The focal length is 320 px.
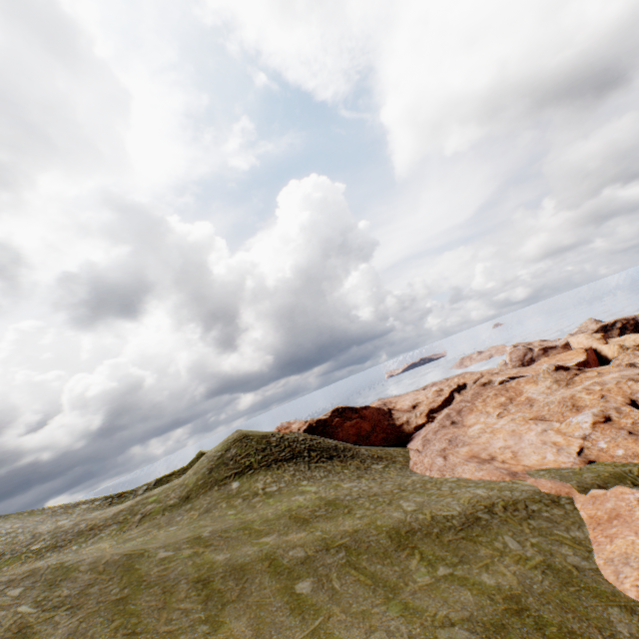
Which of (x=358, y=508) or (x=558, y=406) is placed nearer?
(x=358, y=508)

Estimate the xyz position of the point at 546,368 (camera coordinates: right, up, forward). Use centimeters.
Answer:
(3486, -758, 4903)

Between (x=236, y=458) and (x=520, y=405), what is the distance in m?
38.0

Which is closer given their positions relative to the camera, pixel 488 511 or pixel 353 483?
pixel 488 511

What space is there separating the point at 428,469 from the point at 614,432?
50.0 ft

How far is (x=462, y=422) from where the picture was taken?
44.3 meters

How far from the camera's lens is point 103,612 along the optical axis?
42.7 feet

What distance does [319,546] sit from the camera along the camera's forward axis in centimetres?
1680

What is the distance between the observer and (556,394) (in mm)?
42375

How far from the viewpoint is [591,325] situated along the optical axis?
79.6 meters

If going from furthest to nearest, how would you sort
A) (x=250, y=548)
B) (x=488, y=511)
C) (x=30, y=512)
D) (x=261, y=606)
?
(x=30, y=512)
(x=488, y=511)
(x=250, y=548)
(x=261, y=606)

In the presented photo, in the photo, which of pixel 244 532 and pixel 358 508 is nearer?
pixel 244 532

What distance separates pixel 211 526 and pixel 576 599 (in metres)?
20.7

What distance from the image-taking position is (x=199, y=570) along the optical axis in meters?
15.8

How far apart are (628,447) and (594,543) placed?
47.0ft

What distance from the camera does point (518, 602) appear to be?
1141 cm

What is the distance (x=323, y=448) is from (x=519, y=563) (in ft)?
87.8

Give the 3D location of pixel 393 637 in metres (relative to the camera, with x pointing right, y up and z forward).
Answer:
(2.35, -10.06, 10.11)

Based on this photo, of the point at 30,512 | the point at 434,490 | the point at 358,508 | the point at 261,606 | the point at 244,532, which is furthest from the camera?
the point at 30,512

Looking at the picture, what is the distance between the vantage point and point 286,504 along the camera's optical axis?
25.3m

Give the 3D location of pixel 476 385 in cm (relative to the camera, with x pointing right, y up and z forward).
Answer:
(2912, -1229, 5916)

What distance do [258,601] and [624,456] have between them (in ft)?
90.0

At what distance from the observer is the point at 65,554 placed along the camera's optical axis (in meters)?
26.2
